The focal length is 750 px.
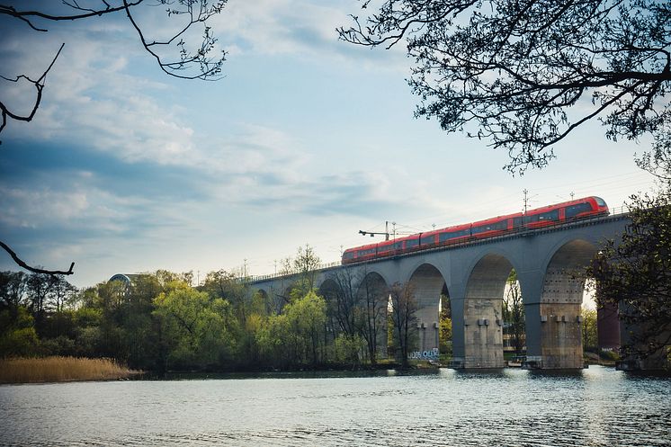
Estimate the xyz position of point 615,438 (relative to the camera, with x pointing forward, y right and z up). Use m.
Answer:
(17.59, 6.57, -5.04)

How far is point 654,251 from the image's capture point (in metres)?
16.7

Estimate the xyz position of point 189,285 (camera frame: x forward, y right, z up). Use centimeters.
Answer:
(7581, -1478, -628)

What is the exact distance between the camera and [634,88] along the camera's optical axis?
945cm

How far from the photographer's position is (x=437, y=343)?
79.2m

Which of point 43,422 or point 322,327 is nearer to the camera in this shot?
point 43,422

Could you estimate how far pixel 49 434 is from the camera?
2097cm

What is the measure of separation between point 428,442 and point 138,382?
3525 centimetres

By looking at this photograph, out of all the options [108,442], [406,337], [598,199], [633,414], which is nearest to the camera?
[108,442]

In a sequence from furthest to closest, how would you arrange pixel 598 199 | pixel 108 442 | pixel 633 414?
1. pixel 598 199
2. pixel 633 414
3. pixel 108 442

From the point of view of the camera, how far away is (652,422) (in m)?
21.0

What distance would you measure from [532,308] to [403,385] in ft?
76.9

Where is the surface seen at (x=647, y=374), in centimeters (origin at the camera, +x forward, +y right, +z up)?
(4778, 1986, -963)

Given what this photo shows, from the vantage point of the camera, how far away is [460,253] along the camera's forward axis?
69250 millimetres

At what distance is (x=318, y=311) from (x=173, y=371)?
43.1ft

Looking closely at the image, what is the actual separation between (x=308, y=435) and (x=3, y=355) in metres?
42.1

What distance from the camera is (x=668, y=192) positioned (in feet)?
63.3

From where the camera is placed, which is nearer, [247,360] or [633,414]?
[633,414]

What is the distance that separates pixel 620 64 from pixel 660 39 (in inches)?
26.3

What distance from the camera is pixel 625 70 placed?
9727 mm

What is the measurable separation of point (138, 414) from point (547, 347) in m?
42.3

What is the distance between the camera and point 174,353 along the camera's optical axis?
201 ft

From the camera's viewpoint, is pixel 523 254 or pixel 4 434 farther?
pixel 523 254
